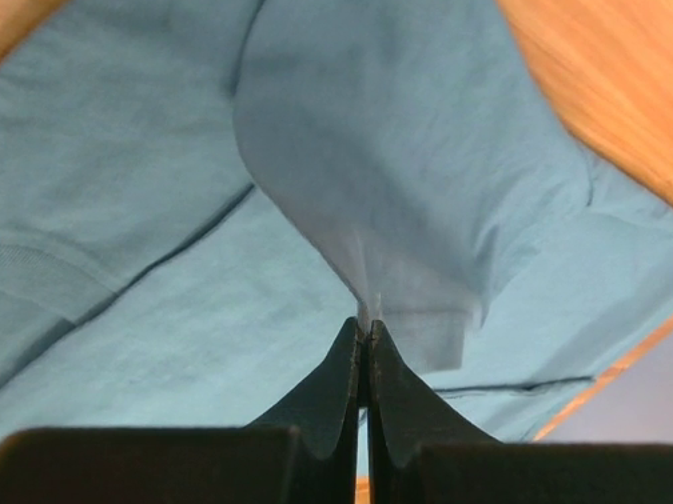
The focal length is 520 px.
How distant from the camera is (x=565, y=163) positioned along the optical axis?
256mm

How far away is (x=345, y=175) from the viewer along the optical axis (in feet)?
0.685

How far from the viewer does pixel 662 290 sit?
0.500 m

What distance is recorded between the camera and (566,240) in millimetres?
338

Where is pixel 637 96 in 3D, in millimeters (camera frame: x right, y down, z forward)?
(157, -81, 262)

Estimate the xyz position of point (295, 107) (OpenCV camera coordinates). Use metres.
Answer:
(-0.014, -0.050, 0.180)

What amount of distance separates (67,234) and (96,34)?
0.233 ft

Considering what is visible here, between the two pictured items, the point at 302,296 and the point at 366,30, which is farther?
the point at 302,296

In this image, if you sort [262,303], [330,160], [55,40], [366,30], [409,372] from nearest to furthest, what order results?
1. [409,372]
2. [55,40]
3. [366,30]
4. [330,160]
5. [262,303]

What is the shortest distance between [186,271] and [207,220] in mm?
25

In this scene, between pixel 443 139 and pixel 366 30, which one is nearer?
pixel 366 30

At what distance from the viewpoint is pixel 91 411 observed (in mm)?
248

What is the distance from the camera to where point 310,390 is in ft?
0.305

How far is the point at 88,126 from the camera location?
15.7cm

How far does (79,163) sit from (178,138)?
0.030 metres

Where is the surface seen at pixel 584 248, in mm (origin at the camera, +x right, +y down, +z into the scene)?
(175, -2, 357)

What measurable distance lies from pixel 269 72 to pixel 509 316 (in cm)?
28.7

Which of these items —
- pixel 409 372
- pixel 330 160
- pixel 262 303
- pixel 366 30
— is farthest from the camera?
pixel 262 303

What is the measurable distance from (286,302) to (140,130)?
116 mm

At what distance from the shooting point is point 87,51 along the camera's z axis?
0.142m

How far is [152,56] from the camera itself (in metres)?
0.150

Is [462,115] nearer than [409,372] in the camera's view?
No
